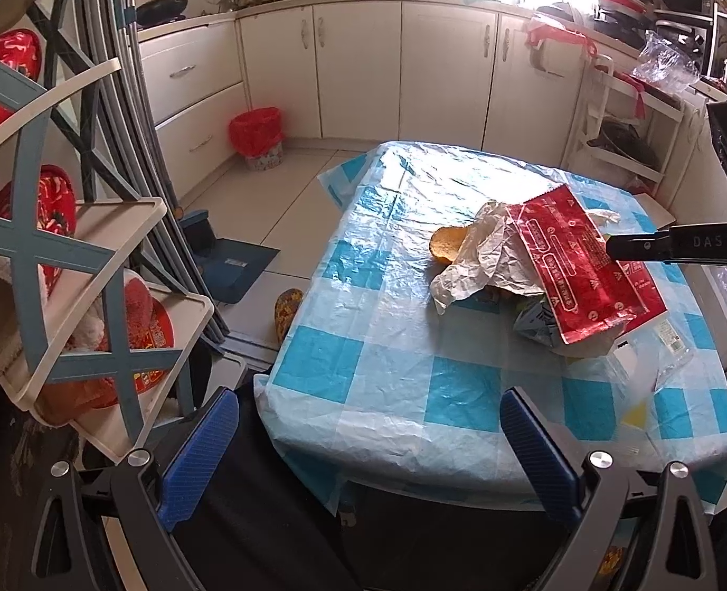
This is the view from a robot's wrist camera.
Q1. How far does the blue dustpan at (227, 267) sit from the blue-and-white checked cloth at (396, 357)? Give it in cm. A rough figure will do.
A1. 74 centimetres

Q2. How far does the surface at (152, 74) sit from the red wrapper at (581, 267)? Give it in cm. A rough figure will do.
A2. 128 centimetres

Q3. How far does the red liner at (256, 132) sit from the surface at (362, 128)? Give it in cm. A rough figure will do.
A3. 47 centimetres

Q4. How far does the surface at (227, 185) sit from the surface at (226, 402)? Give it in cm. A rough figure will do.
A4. 142 centimetres

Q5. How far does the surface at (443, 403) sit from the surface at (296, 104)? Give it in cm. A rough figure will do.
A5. 150 centimetres

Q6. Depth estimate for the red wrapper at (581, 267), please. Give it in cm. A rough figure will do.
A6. 21 centimetres

